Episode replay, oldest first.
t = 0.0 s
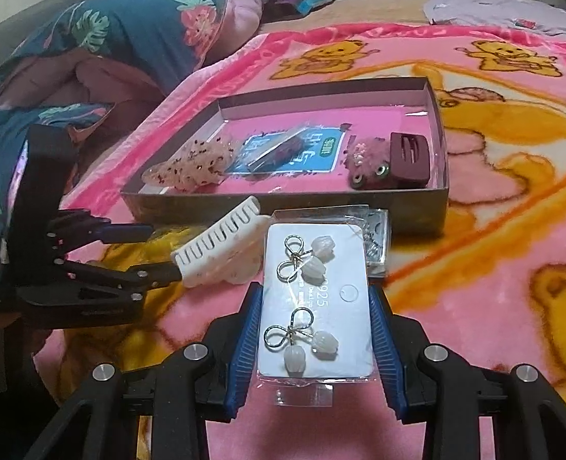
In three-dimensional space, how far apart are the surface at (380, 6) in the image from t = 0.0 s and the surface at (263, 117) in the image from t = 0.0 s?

104.9 cm

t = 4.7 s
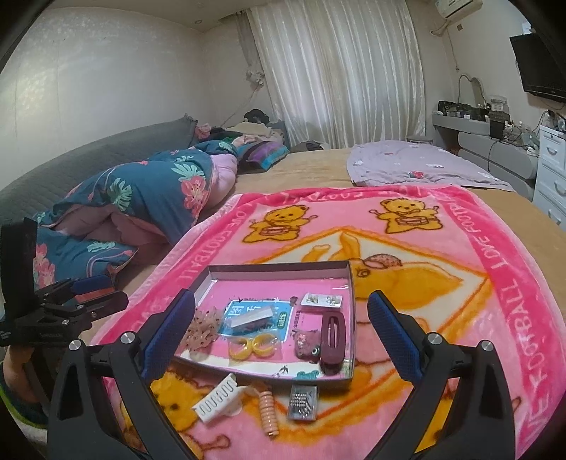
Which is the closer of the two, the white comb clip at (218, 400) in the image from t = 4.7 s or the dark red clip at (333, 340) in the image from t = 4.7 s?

It looks like the white comb clip is nearer.

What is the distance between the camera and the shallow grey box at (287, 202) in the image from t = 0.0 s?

The shallow grey box at (287, 202) in the image from t = 0.0 s sits about 21.9 cm away.

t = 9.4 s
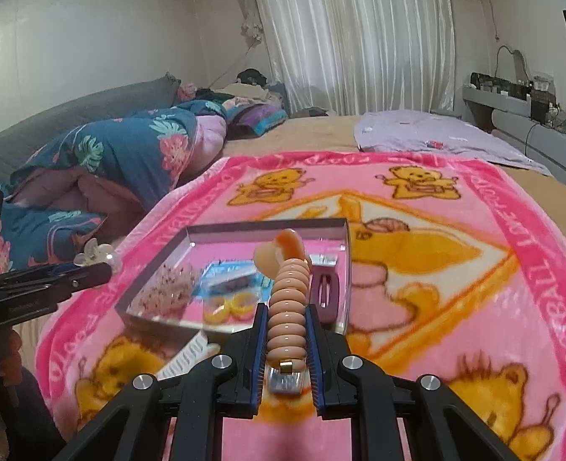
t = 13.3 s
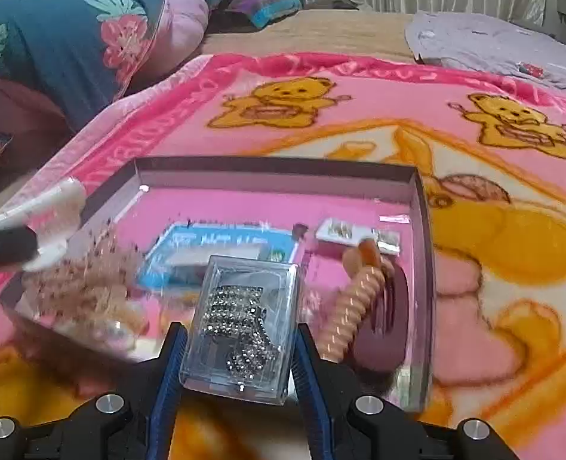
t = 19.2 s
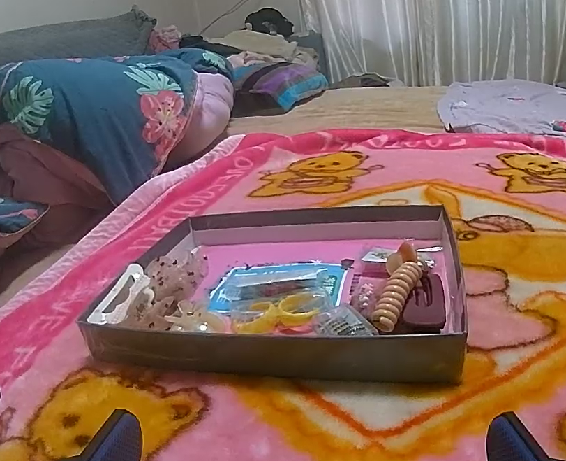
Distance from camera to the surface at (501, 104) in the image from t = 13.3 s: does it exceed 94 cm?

no

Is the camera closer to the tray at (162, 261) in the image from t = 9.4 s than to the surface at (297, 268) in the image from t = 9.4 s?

no

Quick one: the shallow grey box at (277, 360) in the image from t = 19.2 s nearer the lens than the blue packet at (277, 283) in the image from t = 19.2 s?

yes

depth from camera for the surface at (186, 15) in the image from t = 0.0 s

It's roughly 56.5 cm from the lens.

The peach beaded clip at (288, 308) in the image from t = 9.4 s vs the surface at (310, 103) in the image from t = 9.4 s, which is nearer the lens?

Closer: the peach beaded clip at (288, 308) in the image from t = 9.4 s

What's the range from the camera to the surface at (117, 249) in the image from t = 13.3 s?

Roughly 26.1 cm.

